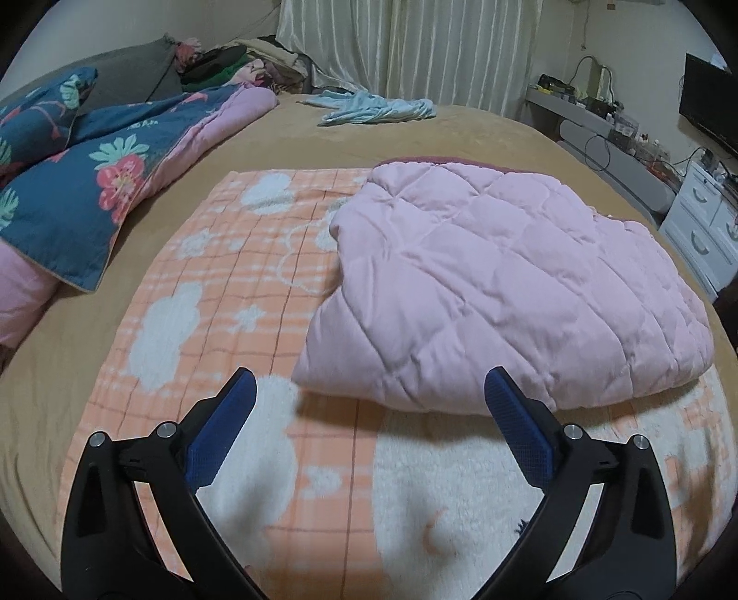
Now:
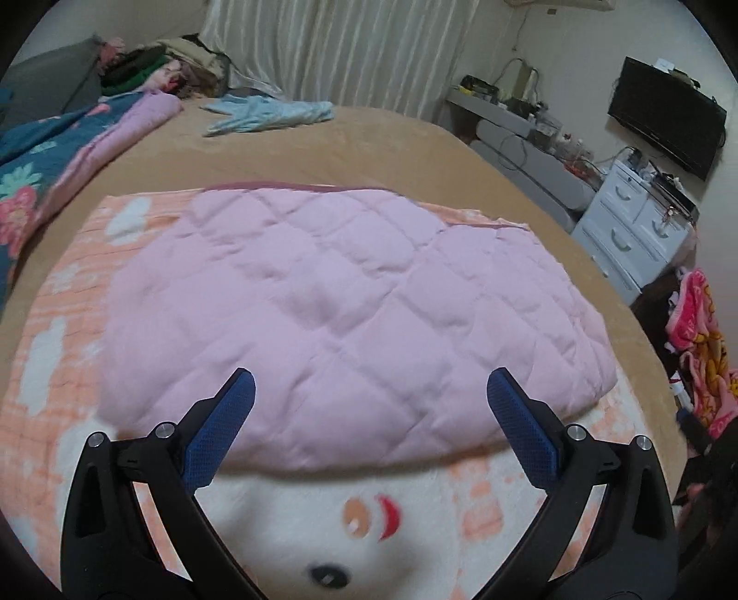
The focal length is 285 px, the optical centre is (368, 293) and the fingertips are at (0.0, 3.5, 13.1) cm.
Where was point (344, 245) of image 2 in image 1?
[552, 218]
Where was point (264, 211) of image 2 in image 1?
[462, 183]
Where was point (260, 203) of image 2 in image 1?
[455, 175]
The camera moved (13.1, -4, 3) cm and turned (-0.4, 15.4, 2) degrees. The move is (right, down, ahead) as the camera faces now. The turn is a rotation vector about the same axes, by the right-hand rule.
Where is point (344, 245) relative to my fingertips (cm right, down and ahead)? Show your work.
Match in image 1: (552, 218)
Lens distortion: too large to triangulate
Depth ≈ 24.6 cm
Right of the camera = (x − centre x) × depth ÷ focal length = (344 − 368) × 24.6 ÷ 285 = -2.1 cm
Down from the camera = (y − centre y) × depth ÷ focal length = (245 − 293) × 24.6 ÷ 285 = -4.1 cm
Offset = (right, down, depth) − fingertips = (-2.1, -4.1, 24.6) − (0.0, 3.5, 13.1) = (-2.1, -7.6, 11.5) cm
Between the fingers? no
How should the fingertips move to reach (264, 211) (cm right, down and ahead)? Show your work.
Match in image 1: (462, 183)
Lens distortion: too large to triangulate
Depth ≈ 27.7 cm
Right of the camera ≈ -11.0 cm
Down from the camera ≈ -8.7 cm
Offset = (right, down, depth) − fingertips = (-11.0, -8.7, 27.7) − (0.0, 3.5, 13.1) = (-11.0, -12.2, 14.6) cm
Between the fingers? no
